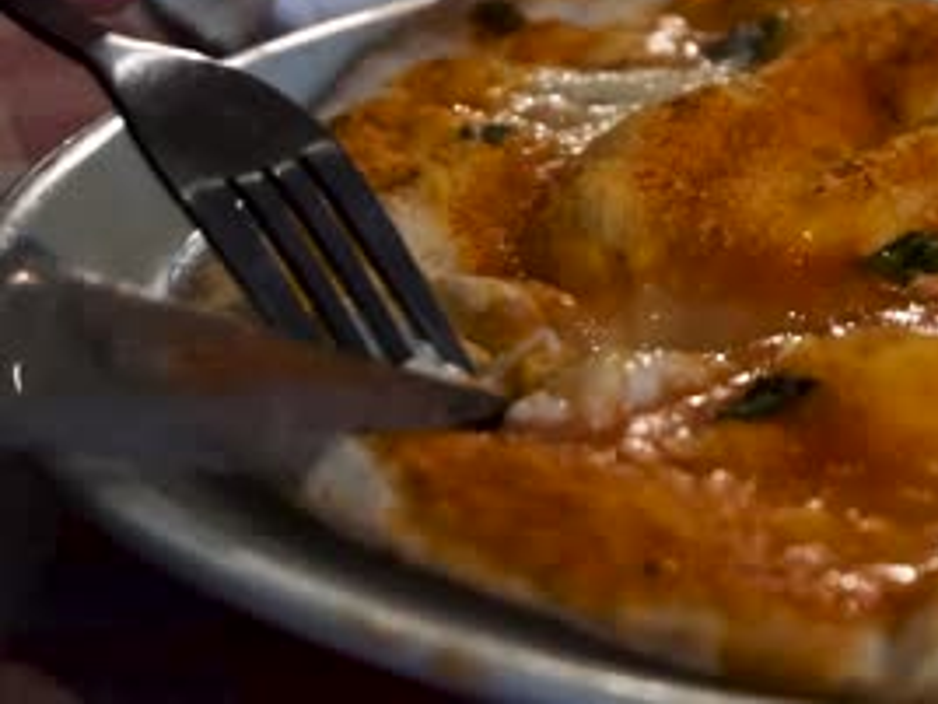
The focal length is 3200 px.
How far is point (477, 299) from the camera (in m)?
0.509
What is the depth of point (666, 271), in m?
0.527
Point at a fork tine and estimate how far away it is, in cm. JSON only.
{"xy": [383, 246], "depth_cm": 50.0}
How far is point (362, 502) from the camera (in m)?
0.456
